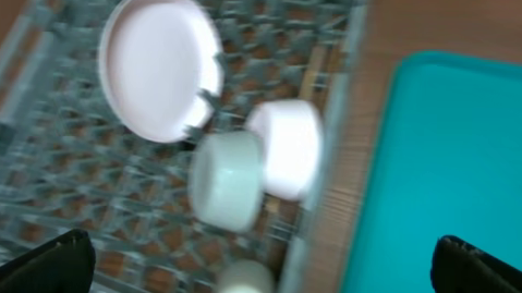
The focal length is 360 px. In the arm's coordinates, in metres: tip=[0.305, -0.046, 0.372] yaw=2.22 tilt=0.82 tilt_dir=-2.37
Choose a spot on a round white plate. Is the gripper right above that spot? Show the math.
Round white plate: pixel (156, 64)
Spot straight below the gripper: (298, 252)
Error right in the picture ≈ -0.168 m
Error up in the picture ≈ 0.217 m
Picture right, in the arm's axes = (cos(yaw), sin(yaw)) = (cos(2.22), sin(2.22)) = (-0.605, 0.797)
Picture up, in the arm's axes = (-sin(yaw), cos(yaw)) = (-0.797, -0.605)
Move = error right × picture right + error up × picture up = -0.168 × (-0.605, 0.797) + 0.217 × (-0.797, -0.605) = (-0.071, -0.265) m
New position = tip + move = (0.305, -0.046) + (-0.071, -0.265) = (0.234, -0.311) m
Distance to move = √((-0.071)² + (-0.265)²) = 0.274 m
Lined up (within 0.02 m)? 0.274 ≥ 0.02, so no
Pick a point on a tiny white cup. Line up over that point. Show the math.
Tiny white cup: pixel (244, 292)
Spot straight below the gripper: (298, 252)
Error right in the picture ≈ -0.052 m
Error up in the picture ≈ -0.037 m
Picture right, in the arm's axes = (cos(yaw), sin(yaw)) = (cos(2.22), sin(2.22)) = (-0.605, 0.797)
Picture up, in the arm's axes = (-sin(yaw), cos(yaw)) = (-0.797, -0.605)
Move = error right × picture right + error up × picture up = -0.052 × (-0.605, 0.797) + (-0.037) × (-0.797, -0.605) = (0.061, -0.019) m
New position = tip + move = (0.305, -0.046) + (0.061, -0.019) = (0.366, -0.065) m
Distance to move = √(0.061² + (-0.019)²) = 0.064 m
Lined up already (within 0.02 m)? 0.064 ≥ 0.02, so no
